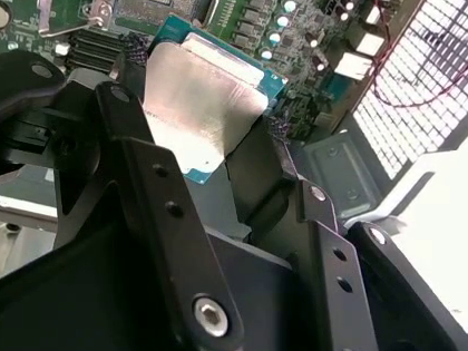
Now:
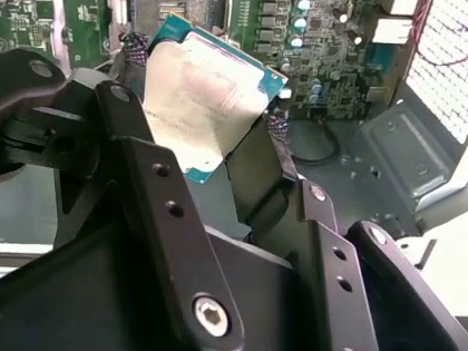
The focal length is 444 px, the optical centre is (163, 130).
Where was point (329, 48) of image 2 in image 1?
[293, 67]
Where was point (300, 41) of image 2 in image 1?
[269, 54]
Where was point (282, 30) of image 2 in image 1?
[256, 40]
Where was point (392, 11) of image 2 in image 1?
[358, 48]
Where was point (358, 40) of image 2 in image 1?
[320, 67]
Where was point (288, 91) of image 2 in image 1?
hidden
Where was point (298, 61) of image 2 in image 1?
hidden
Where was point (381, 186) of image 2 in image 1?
hidden
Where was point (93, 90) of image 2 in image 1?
on the gripper
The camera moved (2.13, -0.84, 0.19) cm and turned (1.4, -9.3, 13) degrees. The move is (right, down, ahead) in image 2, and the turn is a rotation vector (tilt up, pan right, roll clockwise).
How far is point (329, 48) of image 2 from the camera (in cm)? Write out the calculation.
Match in image 1: (293, 67)
Lens distortion: small
With the camera's turn undone = (293, 67) rotated by (-1.4, 9.3, -13) degrees = (357, 37)
Disparity in x = 357 - 329 = 28 px
Pixels from centre = 357 - 163 = 194 px
Depth = (focal length * move right - pixels from centre * move ahead) / disparity = (444 * 2.13 - 194 * 0.19) / 28 = (945.72 - 36.86) / 28 = 908.86 / 28 = 32.5 cm
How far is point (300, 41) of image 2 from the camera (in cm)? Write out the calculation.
Match in image 1: (269, 54)
Lens distortion: small
With the camera's turn undone = (269, 54) rotated by (-1.4, 9.3, -13) degrees = (328, 30)
Disparity in x = 328 - 300 = 28 px
Pixels from centre = 328 - 163 = 165 px
Depth = (focal length * move right - pixels from centre * move ahead) / disparity = (444 * 2.13 - 165 * 0.19) / 28 = (945.72 - 31.35) / 28 = 914.37 / 28 = 32.7 cm
